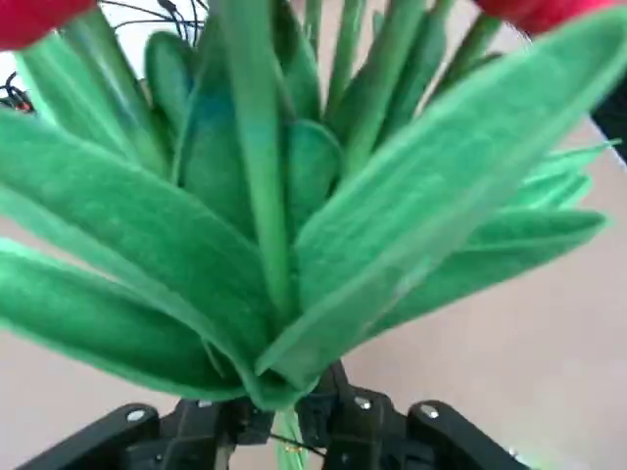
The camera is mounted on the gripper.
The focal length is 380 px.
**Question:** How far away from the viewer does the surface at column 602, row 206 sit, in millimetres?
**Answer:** 773 millimetres.

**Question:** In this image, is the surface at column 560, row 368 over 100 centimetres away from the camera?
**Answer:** No.

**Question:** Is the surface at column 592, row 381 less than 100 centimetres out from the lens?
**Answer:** Yes.

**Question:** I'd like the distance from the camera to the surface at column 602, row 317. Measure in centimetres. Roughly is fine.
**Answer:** 74 centimetres.

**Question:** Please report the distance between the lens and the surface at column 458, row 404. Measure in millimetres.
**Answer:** 667 millimetres.

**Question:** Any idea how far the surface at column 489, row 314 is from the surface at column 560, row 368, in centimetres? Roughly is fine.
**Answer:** 18 centimetres.

